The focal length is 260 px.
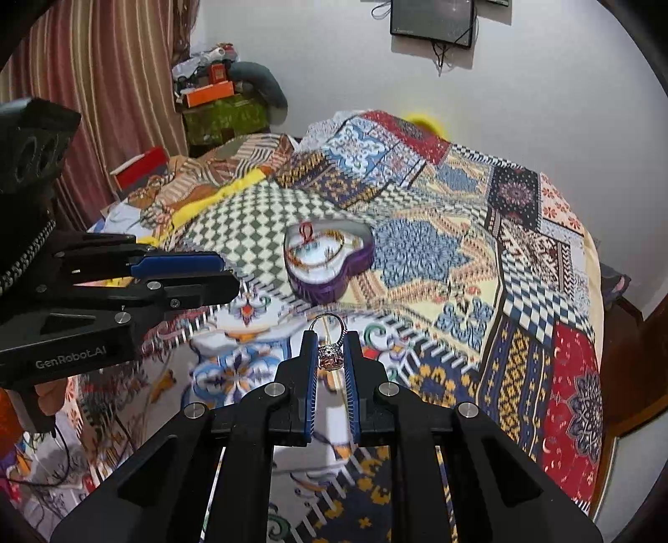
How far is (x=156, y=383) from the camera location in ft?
0.537

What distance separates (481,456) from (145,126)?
199.2 cm

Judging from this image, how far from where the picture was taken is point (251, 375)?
6.79 inches

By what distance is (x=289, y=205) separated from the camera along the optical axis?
37.3cm

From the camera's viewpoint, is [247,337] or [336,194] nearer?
[247,337]

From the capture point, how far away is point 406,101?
3.555 feet

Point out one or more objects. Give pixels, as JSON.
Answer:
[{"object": "striped curtain", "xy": [104, 83]}]

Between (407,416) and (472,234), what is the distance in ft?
0.996

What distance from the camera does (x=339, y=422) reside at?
14.8cm

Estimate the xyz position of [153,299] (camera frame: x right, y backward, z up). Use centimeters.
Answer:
(-7.6, -9.6, -1.0)

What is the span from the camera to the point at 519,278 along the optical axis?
0.256m

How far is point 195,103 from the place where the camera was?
3.620 feet

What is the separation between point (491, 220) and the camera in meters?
0.359

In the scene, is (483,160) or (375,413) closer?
(375,413)

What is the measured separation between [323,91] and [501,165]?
46.17 inches

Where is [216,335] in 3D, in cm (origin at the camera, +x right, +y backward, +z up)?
(-10.3, -22.6, -5.7)

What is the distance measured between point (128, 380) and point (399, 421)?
0.732ft

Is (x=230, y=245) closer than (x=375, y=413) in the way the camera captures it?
No
